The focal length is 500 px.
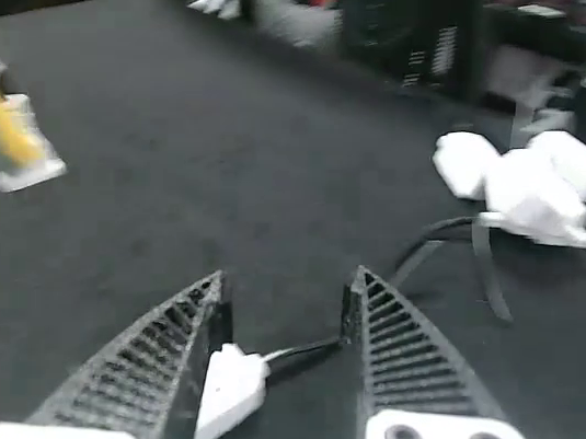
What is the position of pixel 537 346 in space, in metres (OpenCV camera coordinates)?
(0.124, 0.064, 0.264)

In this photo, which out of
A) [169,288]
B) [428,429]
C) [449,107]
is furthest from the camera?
[449,107]

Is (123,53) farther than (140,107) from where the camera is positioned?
Yes

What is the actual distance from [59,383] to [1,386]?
0.024 metres

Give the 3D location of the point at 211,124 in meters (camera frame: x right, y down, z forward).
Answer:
(-0.065, -0.076, 0.390)

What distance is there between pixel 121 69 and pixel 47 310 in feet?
0.895

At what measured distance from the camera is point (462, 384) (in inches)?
3.54

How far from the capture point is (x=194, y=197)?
0.321 m

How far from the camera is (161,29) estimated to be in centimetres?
52.5

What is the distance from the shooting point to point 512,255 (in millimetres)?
314

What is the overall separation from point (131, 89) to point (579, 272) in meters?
0.358

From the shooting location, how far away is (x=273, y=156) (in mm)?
367

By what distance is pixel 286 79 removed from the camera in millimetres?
463

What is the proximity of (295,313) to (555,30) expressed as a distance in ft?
3.425

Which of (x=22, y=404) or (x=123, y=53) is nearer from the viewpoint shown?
(x=22, y=404)

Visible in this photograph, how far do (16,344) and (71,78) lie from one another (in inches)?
10.75

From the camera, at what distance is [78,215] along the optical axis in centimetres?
29.7

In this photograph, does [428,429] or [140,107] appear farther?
[140,107]

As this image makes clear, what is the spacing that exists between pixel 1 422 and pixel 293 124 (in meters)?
0.284

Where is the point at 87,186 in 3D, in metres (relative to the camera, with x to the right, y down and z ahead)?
(-0.134, -0.021, 0.318)

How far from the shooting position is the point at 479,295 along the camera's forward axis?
0.286m

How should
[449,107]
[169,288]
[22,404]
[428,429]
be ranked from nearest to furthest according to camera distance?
[428,429] → [22,404] → [169,288] → [449,107]

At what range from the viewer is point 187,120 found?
391mm
